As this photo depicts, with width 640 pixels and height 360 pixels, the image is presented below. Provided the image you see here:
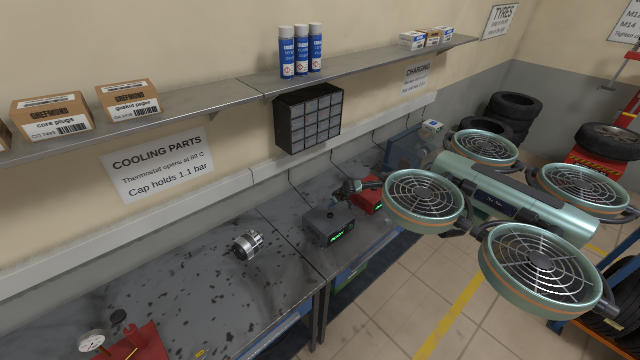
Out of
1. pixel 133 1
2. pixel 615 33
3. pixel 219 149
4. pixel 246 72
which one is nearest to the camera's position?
pixel 133 1

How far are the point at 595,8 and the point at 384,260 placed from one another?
386.7 cm

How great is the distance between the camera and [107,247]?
121.9cm

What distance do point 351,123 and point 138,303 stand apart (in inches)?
66.48

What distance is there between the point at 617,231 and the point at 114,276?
4.577 m

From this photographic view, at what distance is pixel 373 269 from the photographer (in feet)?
7.329

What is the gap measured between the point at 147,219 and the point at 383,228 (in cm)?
127.7

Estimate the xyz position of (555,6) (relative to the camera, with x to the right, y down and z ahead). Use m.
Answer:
(2.938, -2.165, 3.410)

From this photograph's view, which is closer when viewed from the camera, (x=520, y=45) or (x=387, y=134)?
(x=387, y=134)

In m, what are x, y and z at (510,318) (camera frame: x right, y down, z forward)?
(1.528, 1.111, 2.192)

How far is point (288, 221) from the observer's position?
1.711 m

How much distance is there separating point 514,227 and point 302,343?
1.526 metres

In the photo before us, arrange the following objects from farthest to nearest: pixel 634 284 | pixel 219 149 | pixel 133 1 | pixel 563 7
1. pixel 563 7
2. pixel 634 284
3. pixel 219 149
4. pixel 133 1

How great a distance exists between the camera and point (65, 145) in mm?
778

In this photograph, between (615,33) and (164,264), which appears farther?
(615,33)

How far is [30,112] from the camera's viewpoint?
74.4cm

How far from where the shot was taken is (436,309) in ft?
7.307

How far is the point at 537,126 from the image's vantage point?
4.034 metres

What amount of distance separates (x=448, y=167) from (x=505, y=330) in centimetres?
193.6

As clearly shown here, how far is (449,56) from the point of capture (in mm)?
2627

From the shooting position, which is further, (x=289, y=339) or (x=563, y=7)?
(x=563, y=7)

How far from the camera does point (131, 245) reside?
1345 millimetres

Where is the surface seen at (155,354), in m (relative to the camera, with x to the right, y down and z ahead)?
(-0.662, 0.703, 1.100)
